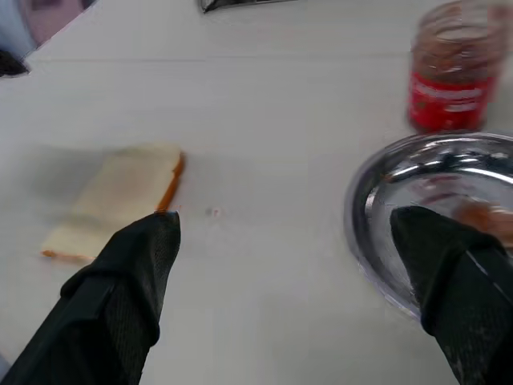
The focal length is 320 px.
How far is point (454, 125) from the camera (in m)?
0.236
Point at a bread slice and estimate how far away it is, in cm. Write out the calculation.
Pixel: (134, 184)
Edges: (42, 247), (181, 154)
Size in pixels = sqrt((181 - 42)^2 + (247 - 154)^2) = 167 px
Actual size ≈ 15.4 cm
Distance = focal length * actual size / size in pixels = 320 * 15.4 / 167 = 29.5 cm
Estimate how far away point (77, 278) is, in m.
0.065
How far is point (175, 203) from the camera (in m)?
0.289
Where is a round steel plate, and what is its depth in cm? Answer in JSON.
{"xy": [431, 172], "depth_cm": 22.8}
